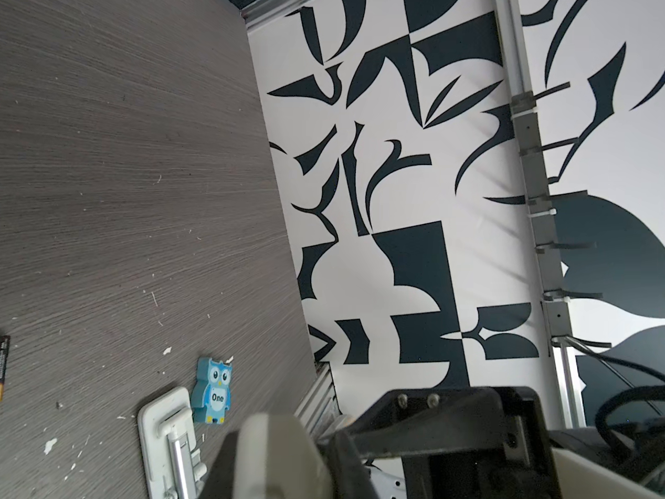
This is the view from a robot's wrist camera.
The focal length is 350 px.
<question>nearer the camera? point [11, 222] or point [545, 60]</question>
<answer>point [11, 222]</answer>
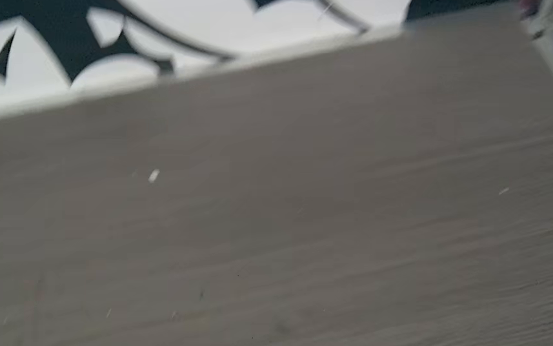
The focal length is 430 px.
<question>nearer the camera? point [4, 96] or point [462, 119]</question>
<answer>point [462, 119]</answer>
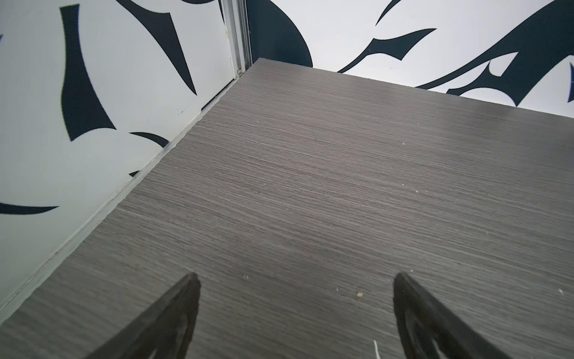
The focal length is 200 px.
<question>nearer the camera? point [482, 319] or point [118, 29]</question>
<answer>point [482, 319]</answer>
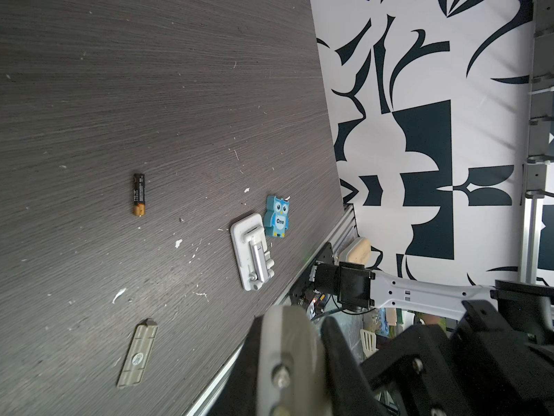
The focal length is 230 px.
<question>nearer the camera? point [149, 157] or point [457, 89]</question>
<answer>point [149, 157]</answer>
